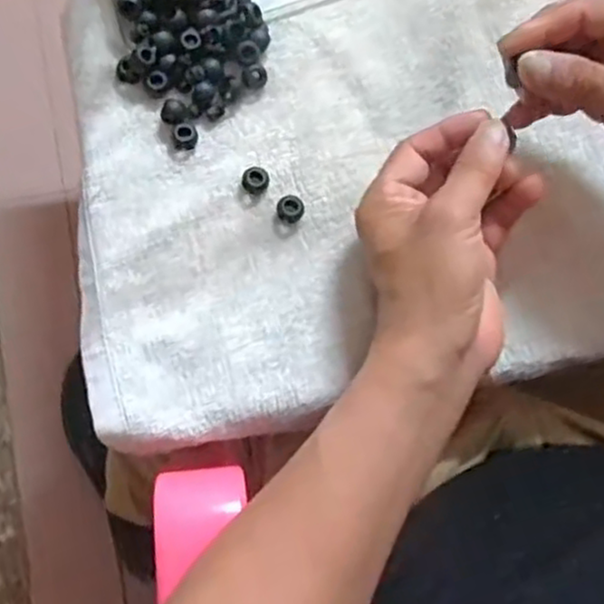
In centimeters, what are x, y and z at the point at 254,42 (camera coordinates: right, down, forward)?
(-2.9, -15.8, 41.1)

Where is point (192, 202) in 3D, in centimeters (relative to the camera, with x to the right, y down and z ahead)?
(-6.3, -5.9, 40.3)

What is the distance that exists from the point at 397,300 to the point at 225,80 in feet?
0.573

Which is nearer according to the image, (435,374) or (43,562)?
(435,374)

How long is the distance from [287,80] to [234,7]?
0.176ft

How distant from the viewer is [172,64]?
1.324ft

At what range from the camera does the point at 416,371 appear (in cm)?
33.1

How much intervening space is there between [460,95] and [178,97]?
17.2cm

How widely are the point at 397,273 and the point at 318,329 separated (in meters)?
0.074

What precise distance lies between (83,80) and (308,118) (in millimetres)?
136

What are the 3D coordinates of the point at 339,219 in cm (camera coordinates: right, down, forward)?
(2.1, -5.0, 40.9)

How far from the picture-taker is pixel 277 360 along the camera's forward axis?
394 millimetres

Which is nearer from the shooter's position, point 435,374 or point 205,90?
point 435,374

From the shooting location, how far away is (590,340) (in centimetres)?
44.8

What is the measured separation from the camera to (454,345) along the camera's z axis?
0.334m

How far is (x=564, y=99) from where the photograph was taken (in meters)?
0.341

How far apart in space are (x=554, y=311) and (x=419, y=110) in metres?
0.150

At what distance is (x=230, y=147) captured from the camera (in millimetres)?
412

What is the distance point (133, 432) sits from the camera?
0.381 meters

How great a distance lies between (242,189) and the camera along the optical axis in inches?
16.03

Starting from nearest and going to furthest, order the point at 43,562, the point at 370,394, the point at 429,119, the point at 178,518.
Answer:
1. the point at 370,394
2. the point at 178,518
3. the point at 429,119
4. the point at 43,562

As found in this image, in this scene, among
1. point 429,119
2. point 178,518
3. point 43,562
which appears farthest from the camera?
point 43,562
